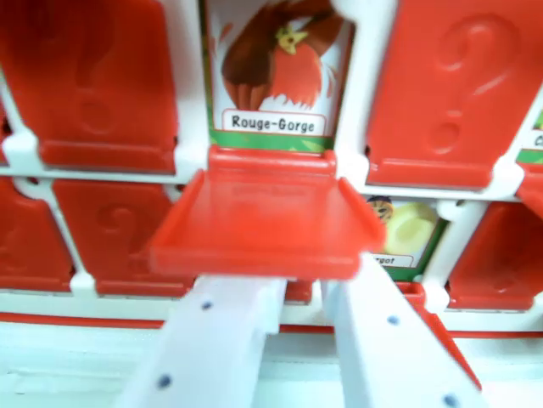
lens-to-uncovered card located at (276, 76) distance - 5.6 cm
camera depth of the spot at (510, 271) - 7.7 cm
the spot at (485, 237) z distance from camera - 7.2 cm
nearer of the spot at (11, 252) and the spot at (131, 331) - the spot at (11, 252)
more distant: the spot at (24, 273) or the spot at (493, 361) - the spot at (493, 361)
the uncovered card located at (276, 76) to the spot at (131, 331) dist - 8.8 cm
the spot at (485, 237) distance from the spot at (24, 273) - 11.8 cm
